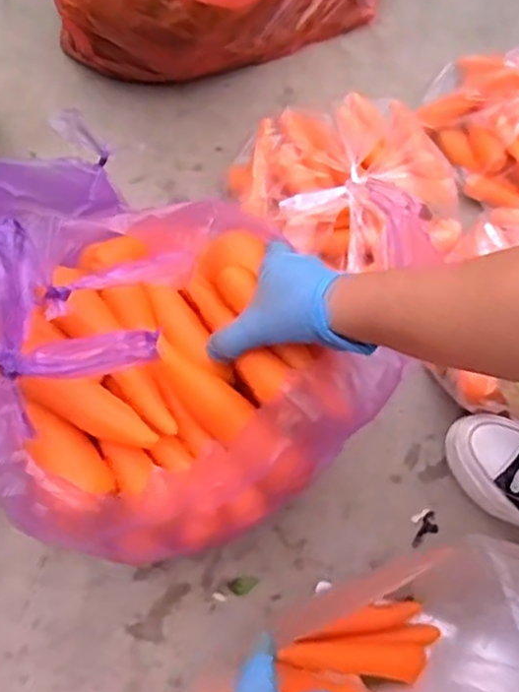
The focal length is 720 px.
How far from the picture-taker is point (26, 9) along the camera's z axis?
982mm

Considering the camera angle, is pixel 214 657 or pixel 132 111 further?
pixel 132 111

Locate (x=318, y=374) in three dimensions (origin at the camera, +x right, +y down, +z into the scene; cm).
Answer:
(4.1, 1.9, 49.4)

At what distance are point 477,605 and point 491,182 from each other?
0.463 metres

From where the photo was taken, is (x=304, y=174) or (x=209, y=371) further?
(x=304, y=174)

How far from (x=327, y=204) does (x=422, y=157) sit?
0.423 feet

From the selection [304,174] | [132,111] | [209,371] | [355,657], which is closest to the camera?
[209,371]

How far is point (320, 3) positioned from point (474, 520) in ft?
2.221

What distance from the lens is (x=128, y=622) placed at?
746mm

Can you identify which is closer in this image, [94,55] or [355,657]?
[355,657]

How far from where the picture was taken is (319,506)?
772 millimetres

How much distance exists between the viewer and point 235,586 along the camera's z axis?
754mm

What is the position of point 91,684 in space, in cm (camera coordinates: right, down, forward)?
(-15.9, 32.4, 73.7)

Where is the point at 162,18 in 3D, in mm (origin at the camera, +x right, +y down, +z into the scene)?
(-103, -352, 761)

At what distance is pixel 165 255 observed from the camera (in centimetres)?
49.1

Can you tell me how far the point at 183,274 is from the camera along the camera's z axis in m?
0.496

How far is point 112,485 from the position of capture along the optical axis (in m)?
0.501

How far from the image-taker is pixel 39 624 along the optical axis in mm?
756

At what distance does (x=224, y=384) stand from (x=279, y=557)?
0.973 ft

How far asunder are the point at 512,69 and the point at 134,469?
0.610 m

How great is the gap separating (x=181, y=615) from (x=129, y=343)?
402 millimetres

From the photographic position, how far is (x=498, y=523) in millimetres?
750

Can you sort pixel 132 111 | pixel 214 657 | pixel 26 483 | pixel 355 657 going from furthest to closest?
pixel 132 111 → pixel 214 657 → pixel 355 657 → pixel 26 483
